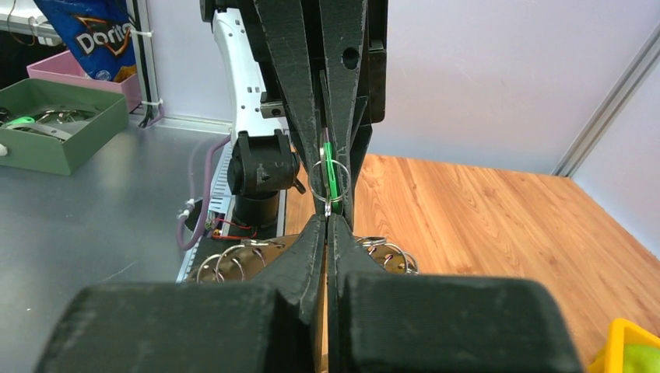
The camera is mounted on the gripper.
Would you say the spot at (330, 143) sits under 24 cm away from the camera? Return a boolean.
true
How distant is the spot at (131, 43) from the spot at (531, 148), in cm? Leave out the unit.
94.4
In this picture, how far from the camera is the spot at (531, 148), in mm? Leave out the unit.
835
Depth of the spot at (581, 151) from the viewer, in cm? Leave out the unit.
82.5
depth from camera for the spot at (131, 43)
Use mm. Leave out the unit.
664
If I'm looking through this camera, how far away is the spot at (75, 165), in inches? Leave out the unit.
21.0
